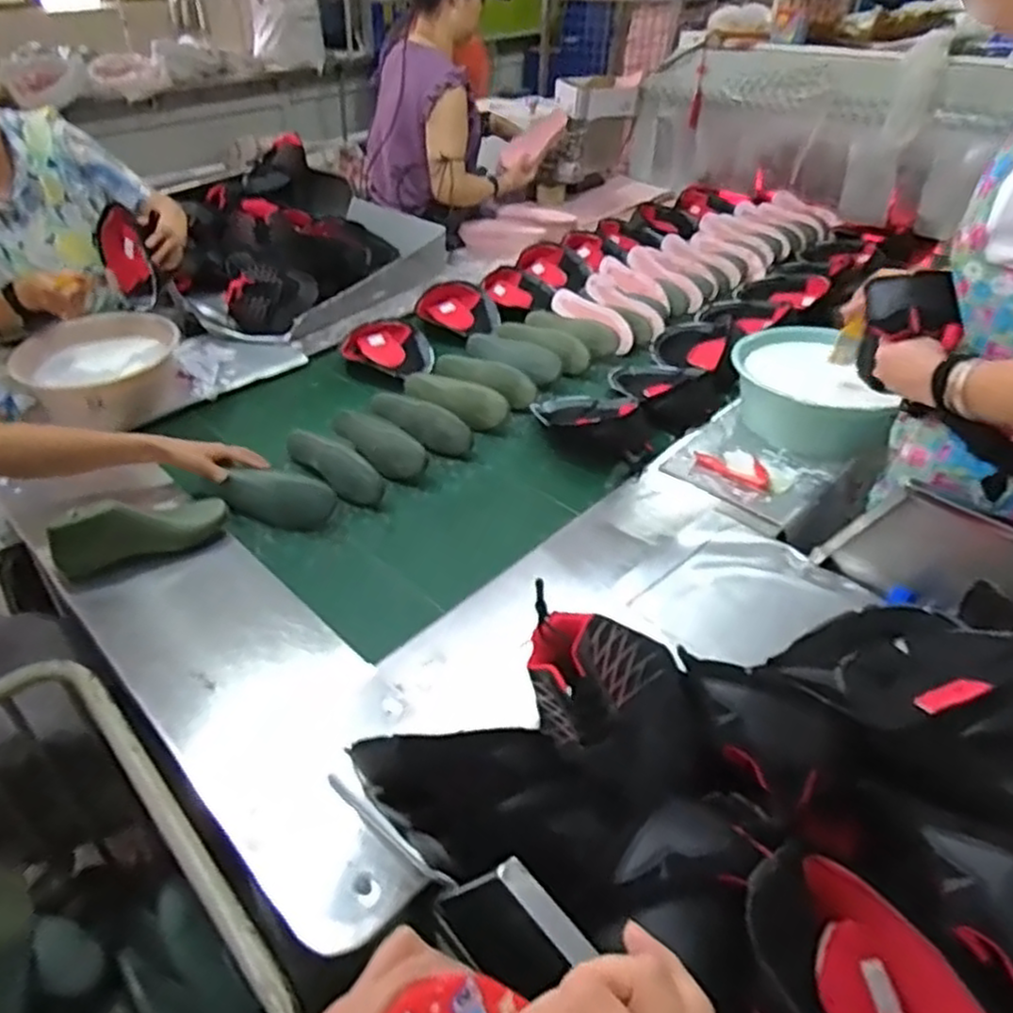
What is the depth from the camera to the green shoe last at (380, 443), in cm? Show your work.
Edges: (340, 412), (422, 476)
Physical span across the line of sight ≈ 19.5 cm
Span in pixels = √((422 − 340)² + (476 − 412)²) = 104 px
Focal length ≈ 710 px
Depth = focal length × physical span ÷ span in pixels = 710 × 19.5 ÷ 104 = 133.1 cm
